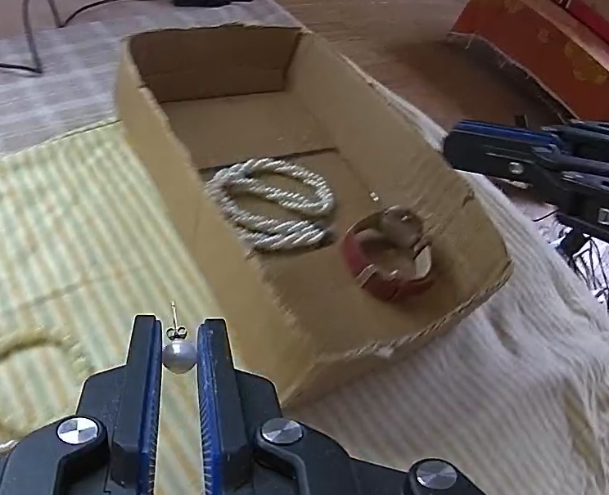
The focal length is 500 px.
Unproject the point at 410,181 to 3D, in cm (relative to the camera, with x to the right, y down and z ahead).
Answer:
(7.8, -4.6, 35.9)

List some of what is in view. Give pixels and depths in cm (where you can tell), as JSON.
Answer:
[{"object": "red bracelet", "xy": [386, 253]}, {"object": "cardboard box", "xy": [157, 114], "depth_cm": 26.3}, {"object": "pearl stud earring", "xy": [178, 357], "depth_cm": 11.6}, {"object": "pearl rope necklace", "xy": [276, 200]}, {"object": "cream bead bracelet", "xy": [26, 375]}]

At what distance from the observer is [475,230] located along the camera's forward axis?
32.5 cm

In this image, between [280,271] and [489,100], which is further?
[489,100]

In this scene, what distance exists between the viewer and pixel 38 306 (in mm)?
234

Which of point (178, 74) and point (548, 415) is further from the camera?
point (178, 74)

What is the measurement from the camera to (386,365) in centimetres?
29.0

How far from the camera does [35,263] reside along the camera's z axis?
0.248 meters

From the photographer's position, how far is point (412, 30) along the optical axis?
1.615m

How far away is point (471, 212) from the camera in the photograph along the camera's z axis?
1.074ft

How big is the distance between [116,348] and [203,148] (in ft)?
0.538

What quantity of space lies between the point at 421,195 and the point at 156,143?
0.614 feet

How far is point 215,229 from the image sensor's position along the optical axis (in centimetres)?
24.2

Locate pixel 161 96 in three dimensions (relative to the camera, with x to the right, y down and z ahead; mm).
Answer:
(-106, -114, 359)

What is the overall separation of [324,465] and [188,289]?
217mm

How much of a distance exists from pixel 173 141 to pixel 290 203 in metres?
0.103

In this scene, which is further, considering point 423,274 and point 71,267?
point 423,274

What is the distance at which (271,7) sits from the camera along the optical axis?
21.17 inches
